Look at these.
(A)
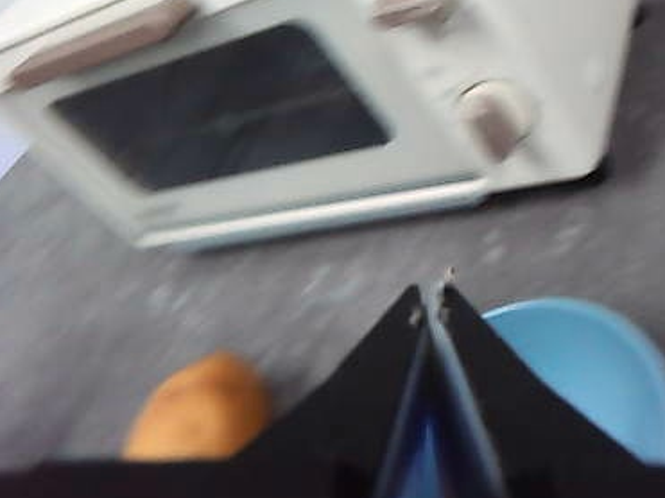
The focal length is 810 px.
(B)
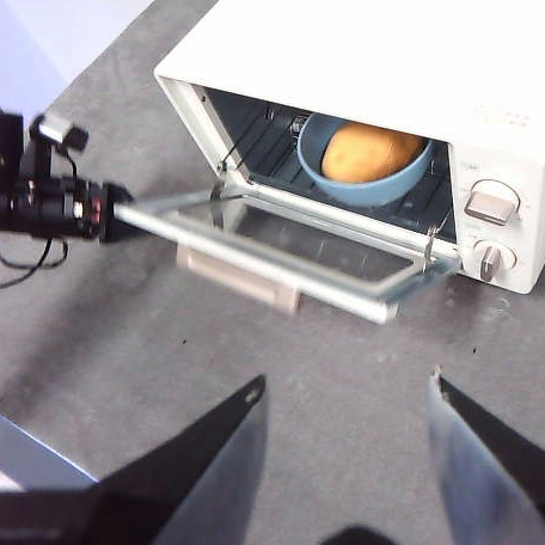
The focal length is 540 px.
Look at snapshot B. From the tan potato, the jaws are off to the left as seen in the photo.
